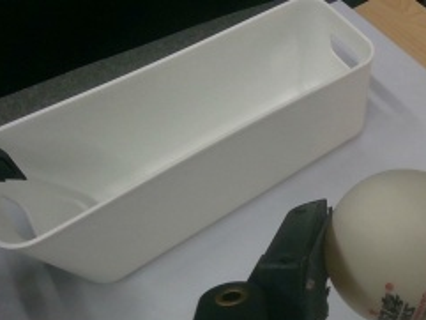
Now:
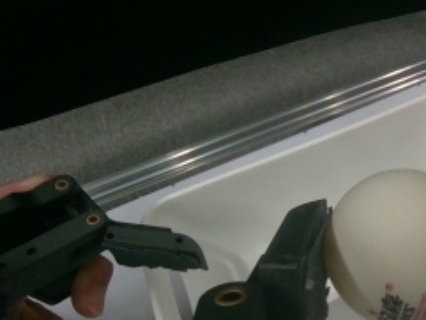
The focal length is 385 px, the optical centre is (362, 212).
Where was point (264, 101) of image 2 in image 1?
hidden
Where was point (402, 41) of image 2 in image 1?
hidden
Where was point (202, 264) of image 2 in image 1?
[18, 169]
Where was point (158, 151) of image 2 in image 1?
hidden
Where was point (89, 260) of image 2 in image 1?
out of view
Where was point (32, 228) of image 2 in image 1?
out of view
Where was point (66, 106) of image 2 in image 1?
out of view
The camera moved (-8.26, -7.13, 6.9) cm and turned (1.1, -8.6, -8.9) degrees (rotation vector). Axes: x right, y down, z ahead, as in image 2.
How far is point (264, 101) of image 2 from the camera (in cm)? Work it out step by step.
Match in image 1: hidden, so can't triangulate
Depth by eye ≈ 126.0 cm
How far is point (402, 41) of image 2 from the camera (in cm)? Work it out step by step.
Match in image 1: hidden, so can't triangulate
Depth by eye ≈ 136.7 cm
